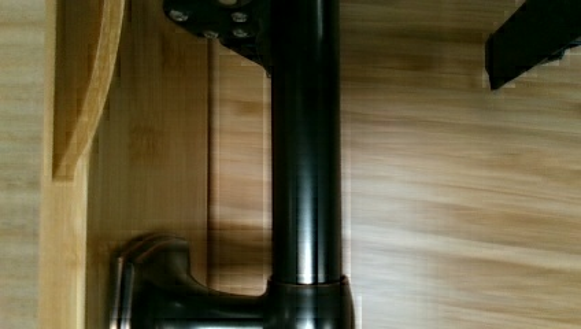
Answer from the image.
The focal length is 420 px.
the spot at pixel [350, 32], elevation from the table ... 0 cm
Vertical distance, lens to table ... 20 cm
